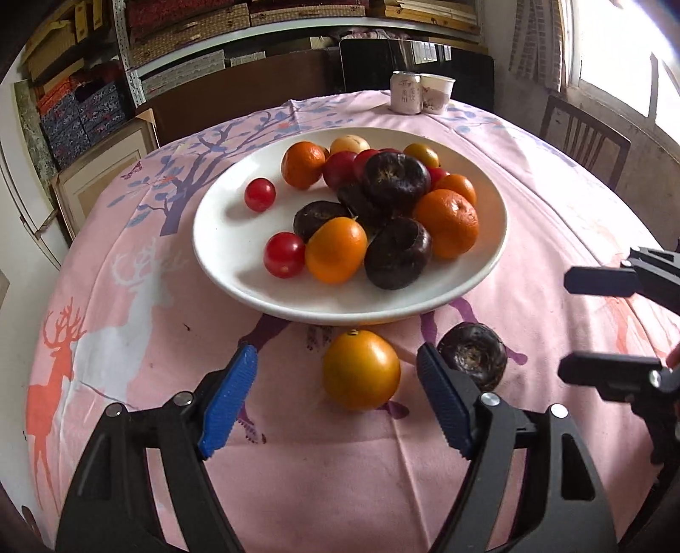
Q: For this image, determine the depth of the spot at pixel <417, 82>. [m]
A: Estimated at 0.382 meters.
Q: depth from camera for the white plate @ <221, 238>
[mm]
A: Maybe 188 millimeters.
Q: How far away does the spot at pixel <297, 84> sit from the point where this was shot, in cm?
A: About 91.3 centimeters.
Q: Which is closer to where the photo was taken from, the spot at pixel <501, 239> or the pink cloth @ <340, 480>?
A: The pink cloth @ <340, 480> is nearer.
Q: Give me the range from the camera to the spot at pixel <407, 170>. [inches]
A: The depth is 6.4 inches.
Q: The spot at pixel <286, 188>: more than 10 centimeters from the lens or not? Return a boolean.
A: True
